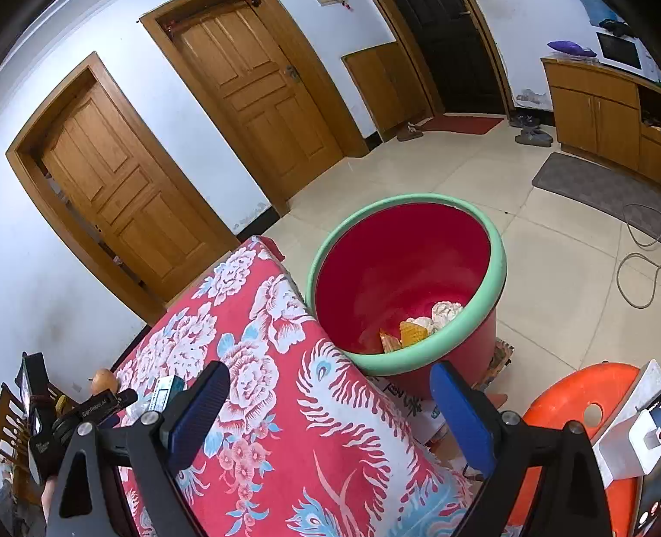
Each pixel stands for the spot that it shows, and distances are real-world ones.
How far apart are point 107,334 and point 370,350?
2.134 meters

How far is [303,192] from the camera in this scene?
84.45 inches

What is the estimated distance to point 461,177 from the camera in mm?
1281

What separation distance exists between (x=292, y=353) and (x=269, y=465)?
0.110 metres

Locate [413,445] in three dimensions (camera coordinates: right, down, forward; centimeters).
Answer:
(5.6, 11.6, 14.1)

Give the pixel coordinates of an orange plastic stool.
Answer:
[586,403]

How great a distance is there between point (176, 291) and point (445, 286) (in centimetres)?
219.1

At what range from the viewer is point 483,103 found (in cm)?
177.6

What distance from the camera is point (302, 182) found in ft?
7.257

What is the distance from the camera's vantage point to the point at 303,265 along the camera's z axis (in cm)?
138.5

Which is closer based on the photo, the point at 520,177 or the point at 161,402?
the point at 161,402

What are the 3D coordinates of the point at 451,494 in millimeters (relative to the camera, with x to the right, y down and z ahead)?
(73, 132, 102)

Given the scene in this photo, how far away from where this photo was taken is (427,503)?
10.3cm

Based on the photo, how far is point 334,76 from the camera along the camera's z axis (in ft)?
5.722

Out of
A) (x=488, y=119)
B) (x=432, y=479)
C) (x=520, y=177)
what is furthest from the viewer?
(x=488, y=119)

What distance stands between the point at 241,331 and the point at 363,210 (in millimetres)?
234

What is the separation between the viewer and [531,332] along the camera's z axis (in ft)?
1.930

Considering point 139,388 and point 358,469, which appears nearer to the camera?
point 358,469
